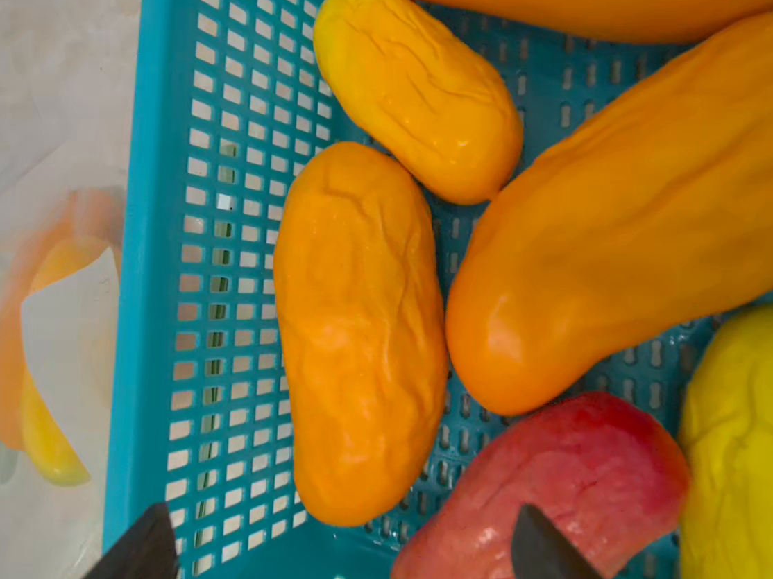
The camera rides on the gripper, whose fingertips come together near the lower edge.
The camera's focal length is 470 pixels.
You point straight at the teal basket at 132,236 after moving 3.1 inches to the left and 1.0 inches up.
The teal basket at 132,236 sits 6.6 inches from the camera.
